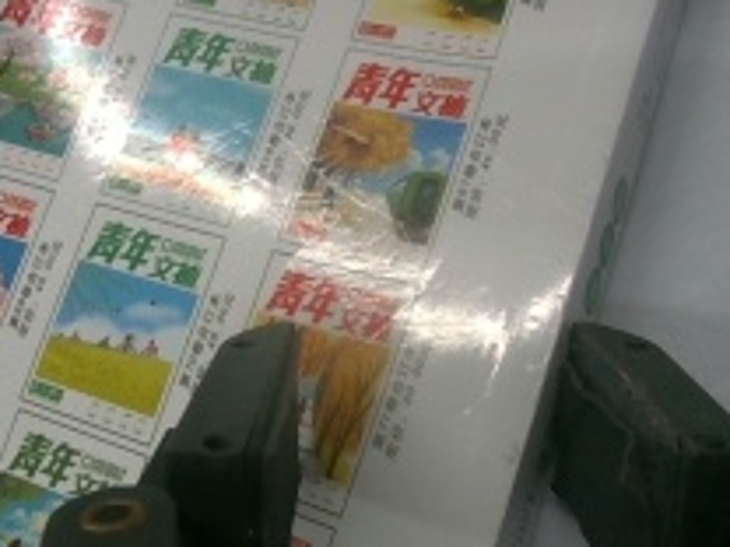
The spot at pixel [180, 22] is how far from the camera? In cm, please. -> Approximately 12.9 cm.
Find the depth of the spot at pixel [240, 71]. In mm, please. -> The spot at pixel [240, 71] sits about 122 mm away.
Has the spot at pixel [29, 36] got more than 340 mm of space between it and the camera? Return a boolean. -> false
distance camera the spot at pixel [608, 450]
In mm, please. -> 79 mm, roughly.
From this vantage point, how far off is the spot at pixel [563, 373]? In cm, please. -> Somewhere near 9.0 cm.
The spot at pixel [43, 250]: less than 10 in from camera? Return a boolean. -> true
